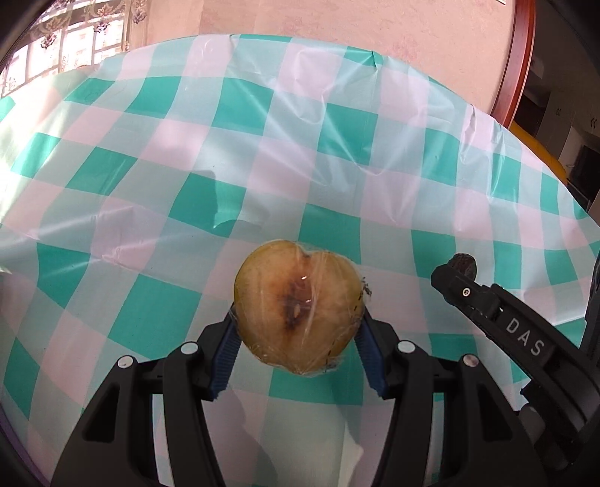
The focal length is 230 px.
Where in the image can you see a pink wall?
[338, 23]

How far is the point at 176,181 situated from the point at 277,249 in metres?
0.136

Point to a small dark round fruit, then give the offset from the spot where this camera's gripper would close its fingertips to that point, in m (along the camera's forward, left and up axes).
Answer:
(464, 263), offset (0.006, -0.120, 0.022)

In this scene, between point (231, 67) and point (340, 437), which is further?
point (231, 67)

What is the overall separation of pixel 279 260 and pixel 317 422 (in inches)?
3.76

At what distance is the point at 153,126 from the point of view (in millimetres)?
183

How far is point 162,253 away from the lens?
160mm

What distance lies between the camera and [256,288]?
0.315 ft

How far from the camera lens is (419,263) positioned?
0.203 m

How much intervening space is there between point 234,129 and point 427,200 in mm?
215

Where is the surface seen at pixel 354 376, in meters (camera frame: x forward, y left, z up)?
(0.126, -0.035, -0.082)

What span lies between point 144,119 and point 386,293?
0.972ft

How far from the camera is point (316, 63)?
17.9cm

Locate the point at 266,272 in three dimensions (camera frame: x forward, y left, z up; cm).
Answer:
(9.9, 1.4, -1.2)

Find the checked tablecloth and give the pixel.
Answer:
[261, 149]

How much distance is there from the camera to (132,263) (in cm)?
14.8

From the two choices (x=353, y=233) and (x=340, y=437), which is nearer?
(x=340, y=437)

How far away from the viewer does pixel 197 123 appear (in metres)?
0.197

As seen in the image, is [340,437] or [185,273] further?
[185,273]

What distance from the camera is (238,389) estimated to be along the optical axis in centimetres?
11.0
